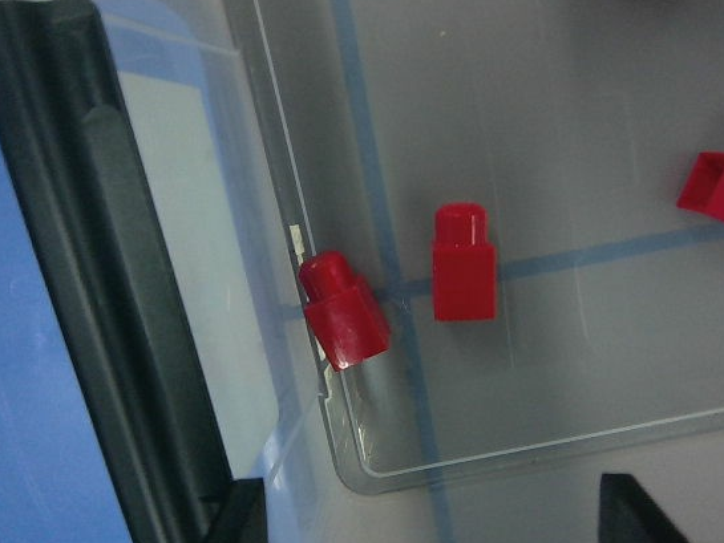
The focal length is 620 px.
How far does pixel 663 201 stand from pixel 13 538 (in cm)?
43.4

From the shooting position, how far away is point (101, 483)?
0.376 metres

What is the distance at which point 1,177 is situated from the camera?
1.133 feet

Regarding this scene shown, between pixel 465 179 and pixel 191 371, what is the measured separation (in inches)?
7.84

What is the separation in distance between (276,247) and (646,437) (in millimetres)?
241

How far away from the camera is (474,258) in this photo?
301 millimetres

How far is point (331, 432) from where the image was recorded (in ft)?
1.195

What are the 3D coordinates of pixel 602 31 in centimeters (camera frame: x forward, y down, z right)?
(31.5, -12.4, 12.4)

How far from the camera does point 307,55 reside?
0.324 metres

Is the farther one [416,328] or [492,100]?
[416,328]

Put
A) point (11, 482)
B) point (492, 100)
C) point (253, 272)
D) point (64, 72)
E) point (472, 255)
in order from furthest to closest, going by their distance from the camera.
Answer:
1. point (11, 482)
2. point (253, 272)
3. point (492, 100)
4. point (472, 255)
5. point (64, 72)

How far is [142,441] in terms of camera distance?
0.180 m

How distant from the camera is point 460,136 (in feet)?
1.078

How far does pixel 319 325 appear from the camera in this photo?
0.312m

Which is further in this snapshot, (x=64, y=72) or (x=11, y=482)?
(x=11, y=482)

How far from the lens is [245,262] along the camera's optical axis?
1.135 feet

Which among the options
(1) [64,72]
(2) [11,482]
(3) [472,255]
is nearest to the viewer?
(1) [64,72]

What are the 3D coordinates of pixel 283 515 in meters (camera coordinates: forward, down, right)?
(0.375, 0.148, -0.047)

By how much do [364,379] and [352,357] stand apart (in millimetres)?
48

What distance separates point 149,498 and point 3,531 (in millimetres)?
275

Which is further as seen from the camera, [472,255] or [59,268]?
[472,255]

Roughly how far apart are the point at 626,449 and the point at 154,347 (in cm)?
29.1

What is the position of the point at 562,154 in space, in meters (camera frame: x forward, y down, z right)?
(0.328, -0.063, 0.108)
